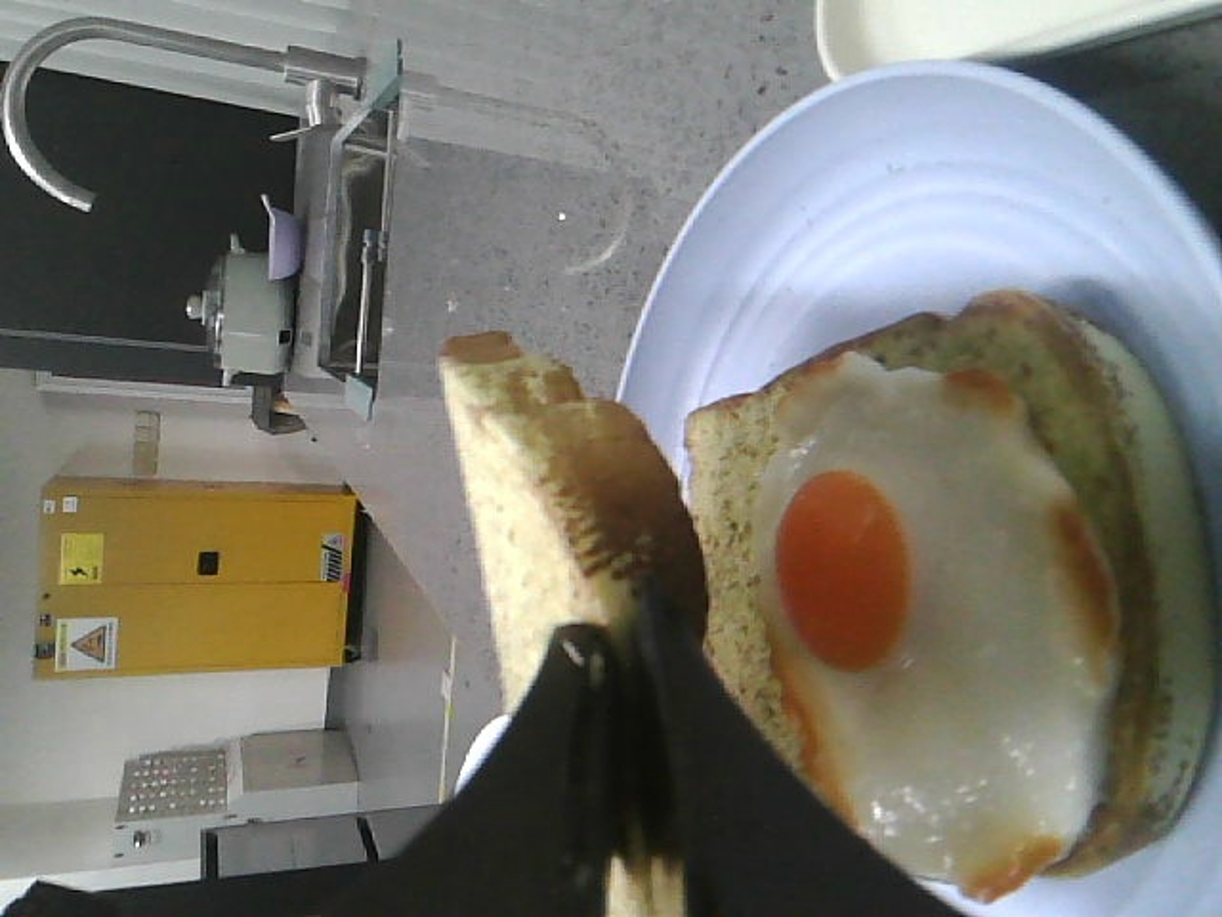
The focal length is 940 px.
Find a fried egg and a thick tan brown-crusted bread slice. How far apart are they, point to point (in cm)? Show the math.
Fried egg: at (940, 591), depth ≈ 16.1 cm
Thick tan brown-crusted bread slice: at (579, 514), depth ≈ 11.6 cm
Gap in the image plane ≈ 6.3 cm
Depth gap = 16.1 − 11.6 = 4.5 cm
Straight-line distance = √(gap in the image plane² + depth gap²) = √(6.3² + 4.5²) = 7.7 cm
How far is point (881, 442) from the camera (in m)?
0.180
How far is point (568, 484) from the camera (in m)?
0.118
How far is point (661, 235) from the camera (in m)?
0.346
